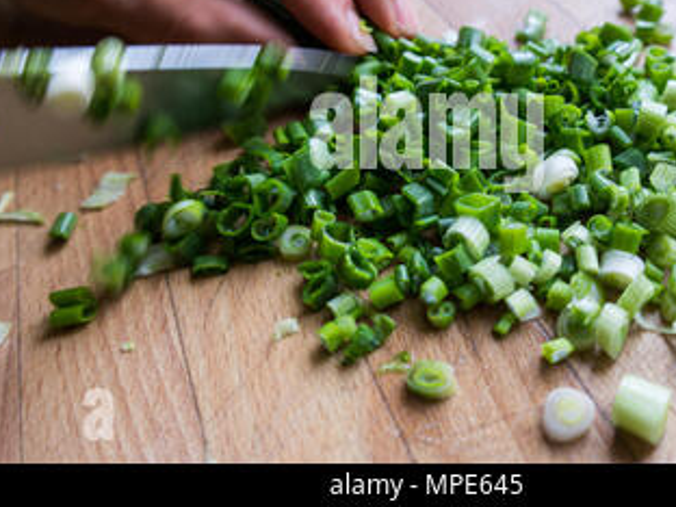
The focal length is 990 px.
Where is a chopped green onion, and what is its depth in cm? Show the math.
Position in the image: (642, 408)
Opposite edges: (627, 375), (657, 443)
Size in pixels = sqrt((657 - 627)^2 + (443 - 375)^2) = 74 px
Real size ≈ 1.7 cm
Depth = focal length * real size / size in pixels = 990 * 1.7 / 74 = 22.7 cm
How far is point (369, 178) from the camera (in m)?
0.277
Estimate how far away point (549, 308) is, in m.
0.254
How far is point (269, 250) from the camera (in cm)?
26.8
